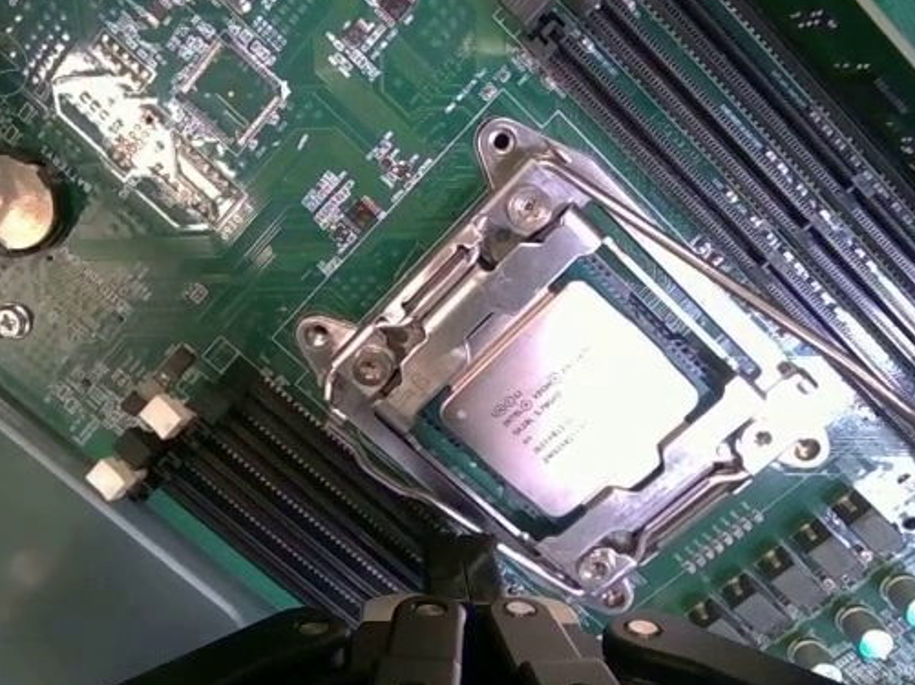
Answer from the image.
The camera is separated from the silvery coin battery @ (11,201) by 14.9 cm.
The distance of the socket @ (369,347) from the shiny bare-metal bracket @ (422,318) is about 1.3 cm.
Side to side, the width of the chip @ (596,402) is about 4.3 cm.
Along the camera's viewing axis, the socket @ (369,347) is 15.3 cm out.
